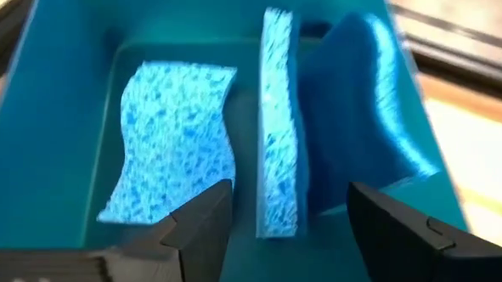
* **the sponges at pixel (170, 139) offset above or below gripper aim (wrist camera):** Up: 0.4 cm
* **required lateral move for the sponges at pixel (170, 139):** Left
* **remaining gripper advance to the sponges at pixel (170, 139):** 5.7 cm
